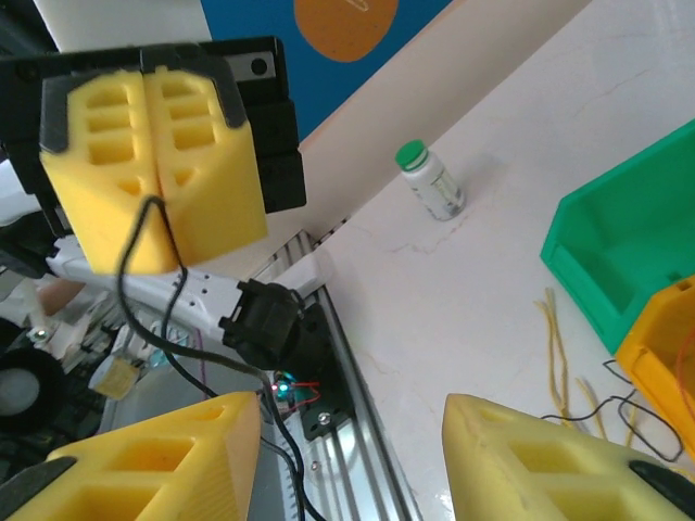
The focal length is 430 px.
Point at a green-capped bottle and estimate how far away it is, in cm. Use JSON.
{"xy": [432, 182], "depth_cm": 51.9}
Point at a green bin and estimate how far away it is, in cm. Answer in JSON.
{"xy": [635, 244], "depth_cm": 37.9}
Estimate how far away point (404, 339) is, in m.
0.492
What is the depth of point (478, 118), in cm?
65.5
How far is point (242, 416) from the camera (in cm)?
8.1
